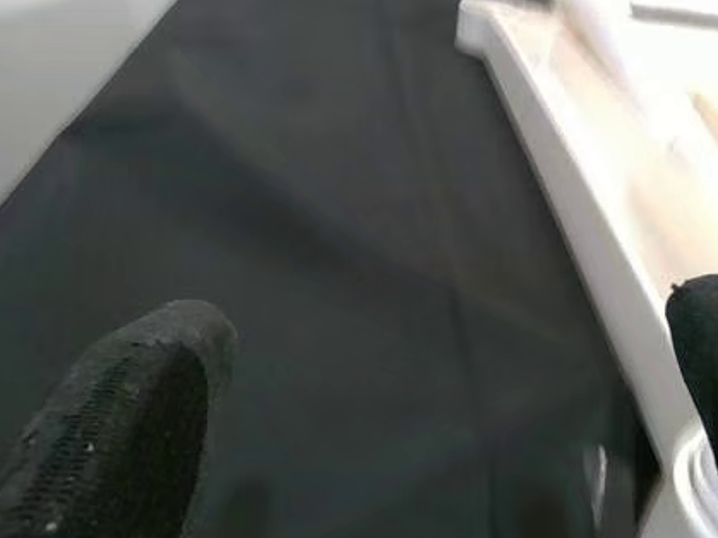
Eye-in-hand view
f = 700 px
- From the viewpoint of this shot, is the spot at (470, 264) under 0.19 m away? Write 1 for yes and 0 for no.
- 0
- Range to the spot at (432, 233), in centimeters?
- 30.2 cm
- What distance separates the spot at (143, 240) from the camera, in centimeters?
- 27.3 cm
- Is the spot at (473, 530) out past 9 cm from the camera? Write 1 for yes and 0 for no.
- 1
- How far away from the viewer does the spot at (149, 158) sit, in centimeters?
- 31.9 cm
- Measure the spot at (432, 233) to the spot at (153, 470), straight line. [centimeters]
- 23.7 cm
